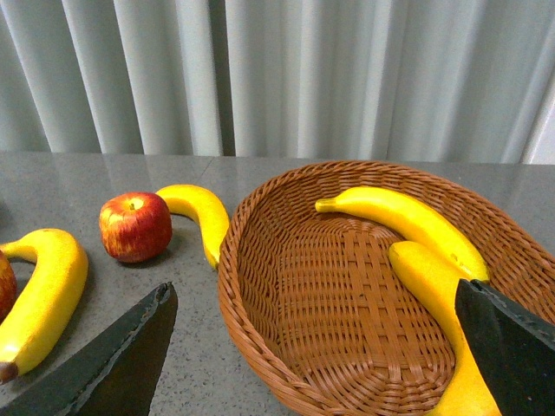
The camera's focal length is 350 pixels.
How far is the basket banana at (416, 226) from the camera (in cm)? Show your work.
True size ~ 15.7 cm
Edges: (340, 193), (479, 254)
Size in pixels = sqrt((479 - 340)**2 + (254 - 193)**2) = 152 px
Depth = focal length * true size / size in pixels = 350 * 15.7 / 152 = 36.2 cm
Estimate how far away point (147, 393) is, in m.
0.084
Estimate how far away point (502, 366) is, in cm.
8.3
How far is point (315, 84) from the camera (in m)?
0.576
